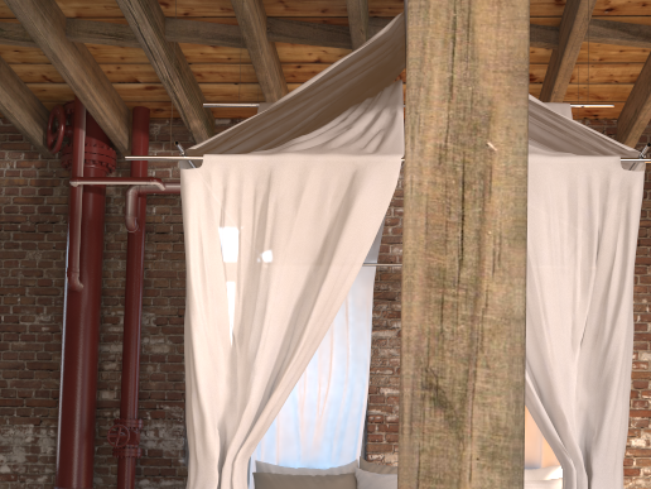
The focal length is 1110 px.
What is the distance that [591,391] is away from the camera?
420cm

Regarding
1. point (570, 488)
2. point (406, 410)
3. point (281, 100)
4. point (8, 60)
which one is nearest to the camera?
point (406, 410)

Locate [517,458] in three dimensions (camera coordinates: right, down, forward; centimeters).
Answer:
(44, 48, 247)

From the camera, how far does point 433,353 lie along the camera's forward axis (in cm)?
253

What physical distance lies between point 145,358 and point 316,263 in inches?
149

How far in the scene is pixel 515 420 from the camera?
2487 mm

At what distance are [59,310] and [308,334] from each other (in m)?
4.18

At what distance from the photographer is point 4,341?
8000mm

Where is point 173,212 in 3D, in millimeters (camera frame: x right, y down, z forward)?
(-1090, -218, 8088)

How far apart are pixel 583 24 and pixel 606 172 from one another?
6.12 ft

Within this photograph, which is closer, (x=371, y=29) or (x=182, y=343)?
(x=371, y=29)

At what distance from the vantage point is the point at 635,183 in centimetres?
426

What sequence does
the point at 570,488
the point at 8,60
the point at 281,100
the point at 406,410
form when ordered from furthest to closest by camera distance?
1. the point at 8,60
2. the point at 281,100
3. the point at 570,488
4. the point at 406,410

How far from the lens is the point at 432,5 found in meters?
2.70

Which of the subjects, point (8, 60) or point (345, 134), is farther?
point (8, 60)

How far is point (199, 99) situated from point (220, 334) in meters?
3.56

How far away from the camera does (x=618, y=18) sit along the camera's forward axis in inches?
254

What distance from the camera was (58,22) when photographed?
656cm

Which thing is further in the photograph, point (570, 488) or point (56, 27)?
point (56, 27)

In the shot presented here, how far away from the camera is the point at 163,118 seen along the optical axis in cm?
821

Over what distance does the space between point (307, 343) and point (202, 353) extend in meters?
0.40

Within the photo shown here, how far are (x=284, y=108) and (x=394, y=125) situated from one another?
1.49 ft

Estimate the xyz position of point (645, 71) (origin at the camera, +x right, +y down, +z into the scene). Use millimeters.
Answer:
(1969, -1057, 6991)
